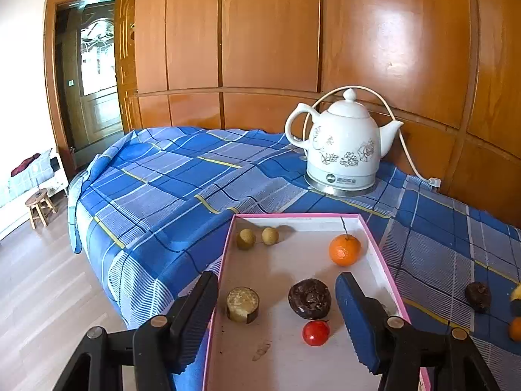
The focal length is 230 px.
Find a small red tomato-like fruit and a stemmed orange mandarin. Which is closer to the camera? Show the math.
Small red tomato-like fruit: pixel (316, 333), depth: about 18.9 cm
Stemmed orange mandarin: pixel (344, 250), depth: about 27.3 cm
Depths: 18.9 < 27.3
Closer to the camera: small red tomato-like fruit
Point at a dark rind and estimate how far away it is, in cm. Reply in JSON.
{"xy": [252, 316], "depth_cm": 21.6}
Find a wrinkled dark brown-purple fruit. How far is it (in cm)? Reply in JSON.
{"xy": [309, 298], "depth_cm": 21.9}
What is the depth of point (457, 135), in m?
0.402
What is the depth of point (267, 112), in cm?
69.1
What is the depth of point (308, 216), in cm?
33.2
